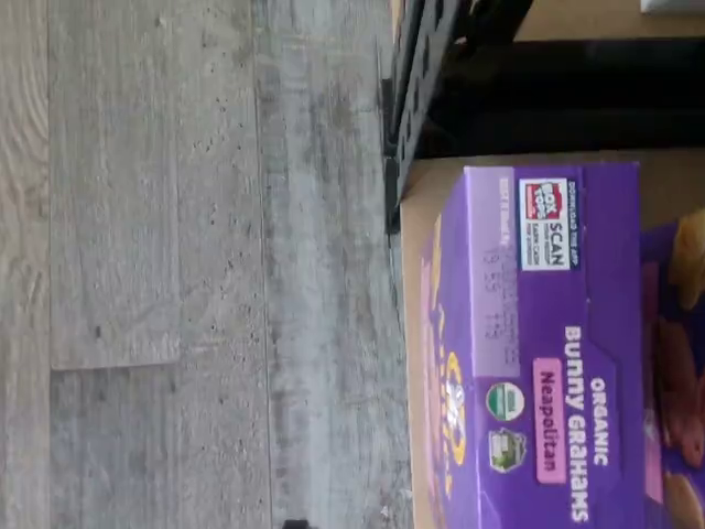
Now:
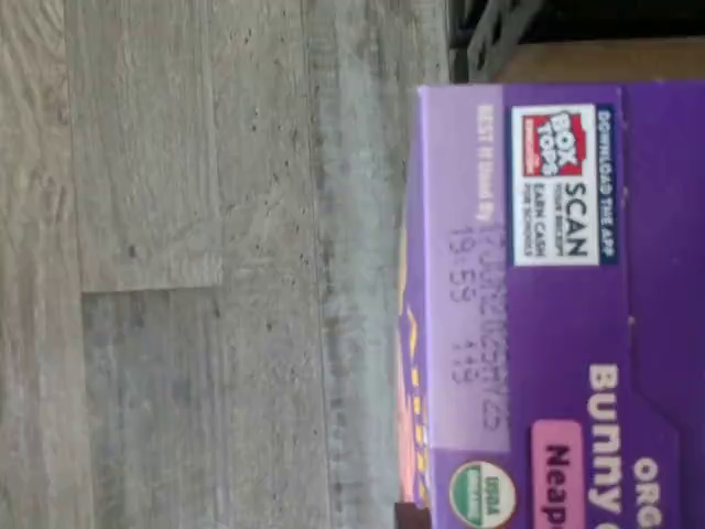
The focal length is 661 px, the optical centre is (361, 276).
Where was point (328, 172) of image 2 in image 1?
[278, 260]
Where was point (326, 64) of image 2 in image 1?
[277, 168]
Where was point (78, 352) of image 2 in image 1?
[44, 424]
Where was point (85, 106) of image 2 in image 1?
[63, 203]
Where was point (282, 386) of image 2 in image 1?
[231, 456]
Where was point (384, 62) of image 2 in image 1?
[328, 166]
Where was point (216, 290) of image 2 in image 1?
[173, 367]
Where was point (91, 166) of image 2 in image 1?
[66, 256]
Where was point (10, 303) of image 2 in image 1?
out of view
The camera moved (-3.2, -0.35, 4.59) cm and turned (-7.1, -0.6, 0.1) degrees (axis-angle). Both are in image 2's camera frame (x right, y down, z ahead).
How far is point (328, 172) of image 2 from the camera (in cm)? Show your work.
Same point in image 1: (278, 260)
Lens distortion: small
With the camera's turn undone = (278, 260) rotated by (7.1, 0.6, -0.1) degrees = (284, 178)
Parallax in x = 284 − 328 = -44 px
Pixels from centre = 284 − 361 = -77 px
Depth = (focal length × move right − pixels from centre × move ahead) ÷ parallax = (661 × (-3.2) − (-77) × 4.59) ÷ (-44) = (-2115.2 − (-353.43)) ÷ (-44) = -1761.77 ÷ (-44) = 40.0 cm
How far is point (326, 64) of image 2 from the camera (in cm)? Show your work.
Same point in image 1: (277, 168)
Lens distortion: small
With the camera's turn undone = (277, 168) rotated by (7.1, 0.6, -0.1) degrees = (281, 82)
Parallax in x = 281 − 326 = -45 px
Pixels from centre = 281 − 361 = -80 px
Depth = (focal length × move right − pixels from centre × move ahead) ÷ parallax = (661 × (-3.2) − (-80) × 4.59) ÷ (-45) = (-2115.2 − (-367.2)) ÷ (-45) = -1748 ÷ (-45) = 38.8 cm
